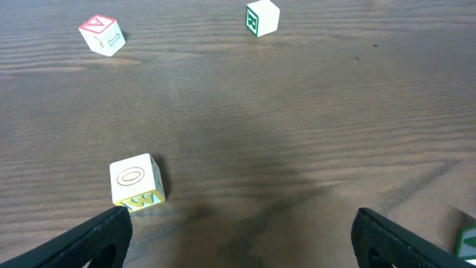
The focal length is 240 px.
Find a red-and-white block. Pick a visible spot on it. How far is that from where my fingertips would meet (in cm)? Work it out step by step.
Where the fingertips would meet: at (237, 220), depth ≈ 9.5 cm
Red-and-white block: at (100, 30), depth ≈ 26.2 cm
Forward = object depth − fingertip depth = 26.2 − 9.5 = 16.7 cm
Right of the fingertips ≈ -15.2 cm
Down from the fingertips ≈ -14.8 cm
Total distance = √(forward² + right² + down²) = √(16.7² + (-15.2)² + (-14.8)²) = 27.0 cm
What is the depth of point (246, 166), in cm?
21.1
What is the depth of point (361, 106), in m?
0.25
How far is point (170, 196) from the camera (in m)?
0.20
